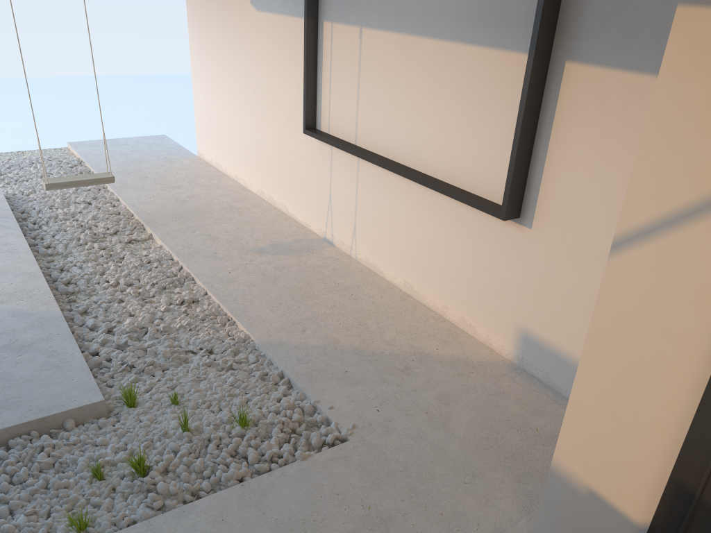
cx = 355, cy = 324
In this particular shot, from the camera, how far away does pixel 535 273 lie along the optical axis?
296 cm

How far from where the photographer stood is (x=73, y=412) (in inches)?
103

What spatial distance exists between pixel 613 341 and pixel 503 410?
1.21 metres

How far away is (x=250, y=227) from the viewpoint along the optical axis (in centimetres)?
473

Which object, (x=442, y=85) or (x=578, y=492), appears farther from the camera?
(x=442, y=85)

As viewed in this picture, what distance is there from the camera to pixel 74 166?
6.06m

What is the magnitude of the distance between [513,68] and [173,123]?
938 cm

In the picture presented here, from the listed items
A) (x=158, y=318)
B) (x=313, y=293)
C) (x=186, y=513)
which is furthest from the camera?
(x=313, y=293)

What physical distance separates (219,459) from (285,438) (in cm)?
31

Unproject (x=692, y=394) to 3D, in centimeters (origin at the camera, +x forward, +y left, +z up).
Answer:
(154, -85, -18)

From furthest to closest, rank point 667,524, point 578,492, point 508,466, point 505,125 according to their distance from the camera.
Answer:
point 505,125 → point 508,466 → point 578,492 → point 667,524

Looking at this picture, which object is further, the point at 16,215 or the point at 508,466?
the point at 16,215

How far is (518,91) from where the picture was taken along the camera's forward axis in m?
2.77

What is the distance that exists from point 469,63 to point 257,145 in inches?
104

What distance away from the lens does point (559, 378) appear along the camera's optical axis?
2981 millimetres

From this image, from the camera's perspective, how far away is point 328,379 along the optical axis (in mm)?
3005

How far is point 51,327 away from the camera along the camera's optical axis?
319 cm

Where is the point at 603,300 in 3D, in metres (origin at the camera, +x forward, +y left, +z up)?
(1.70, -0.69, 0.07)

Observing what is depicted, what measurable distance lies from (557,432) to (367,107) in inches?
87.5

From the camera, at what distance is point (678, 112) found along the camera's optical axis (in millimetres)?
1411

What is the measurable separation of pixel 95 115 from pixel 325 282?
9.18 meters

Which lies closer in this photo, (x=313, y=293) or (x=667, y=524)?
(x=667, y=524)

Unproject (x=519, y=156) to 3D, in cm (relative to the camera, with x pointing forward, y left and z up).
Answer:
(277, -74, 76)
